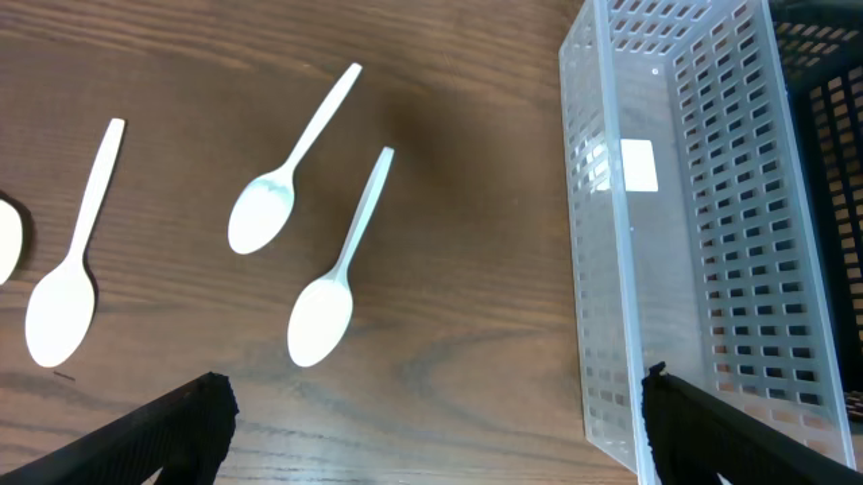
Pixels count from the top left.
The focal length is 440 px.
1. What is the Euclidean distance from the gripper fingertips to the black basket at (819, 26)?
about 43.8cm
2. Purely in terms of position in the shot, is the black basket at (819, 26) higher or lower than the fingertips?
higher
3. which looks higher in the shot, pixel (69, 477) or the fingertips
the fingertips
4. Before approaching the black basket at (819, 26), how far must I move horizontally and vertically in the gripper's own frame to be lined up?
30.0cm to the right; 7.5cm up
